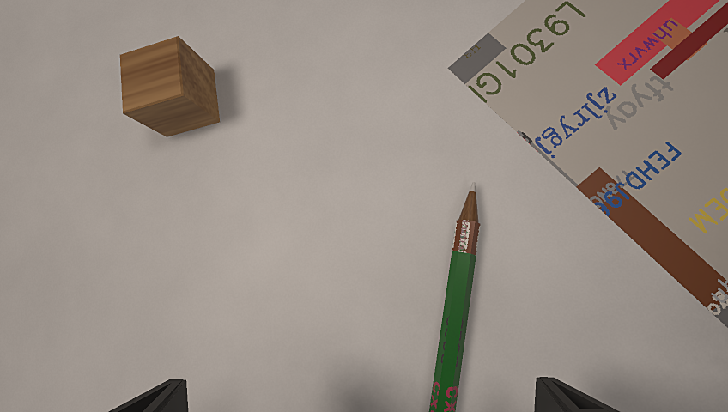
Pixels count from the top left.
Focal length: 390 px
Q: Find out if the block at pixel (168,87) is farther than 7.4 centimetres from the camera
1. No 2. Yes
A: 2.
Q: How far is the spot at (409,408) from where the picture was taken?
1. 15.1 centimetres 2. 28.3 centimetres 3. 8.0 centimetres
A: 1.
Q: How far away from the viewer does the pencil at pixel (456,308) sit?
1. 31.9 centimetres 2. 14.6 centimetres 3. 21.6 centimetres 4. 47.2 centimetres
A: 2.
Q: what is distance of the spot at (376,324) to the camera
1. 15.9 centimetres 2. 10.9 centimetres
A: 1.
